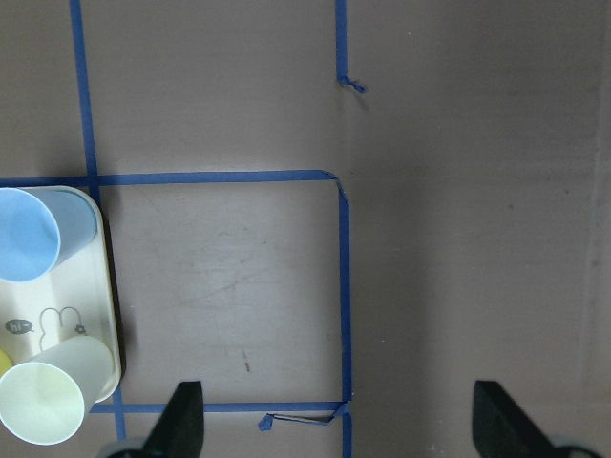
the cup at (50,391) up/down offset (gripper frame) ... 13 cm down.
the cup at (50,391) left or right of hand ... Left.
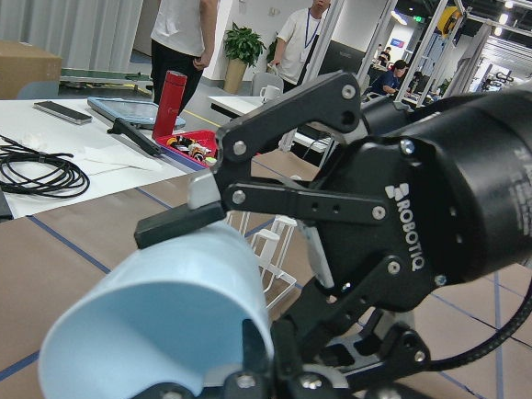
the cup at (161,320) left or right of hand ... Left.
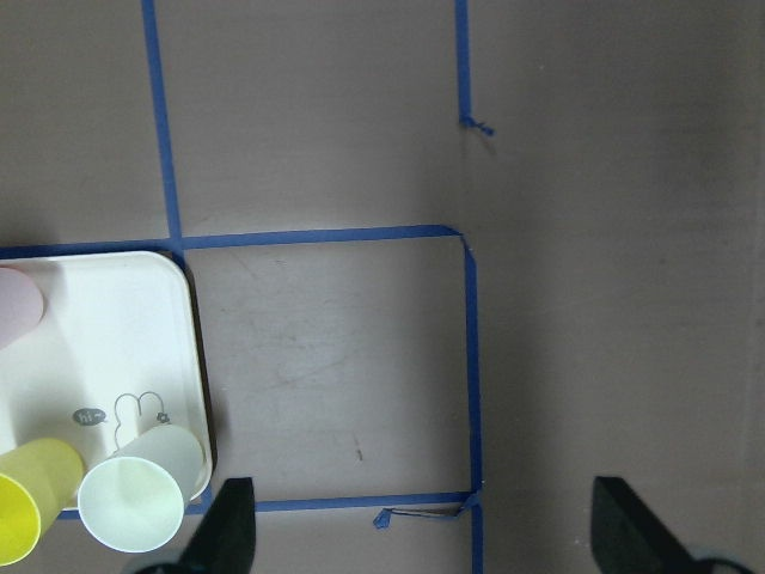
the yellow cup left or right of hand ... Left.
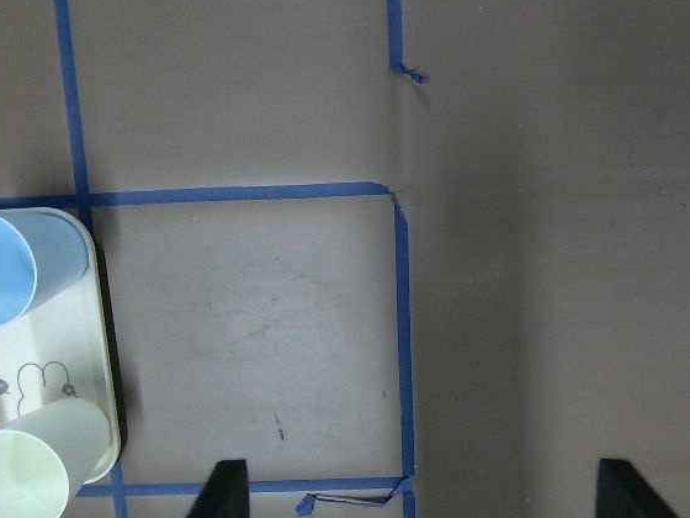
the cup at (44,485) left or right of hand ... Left.
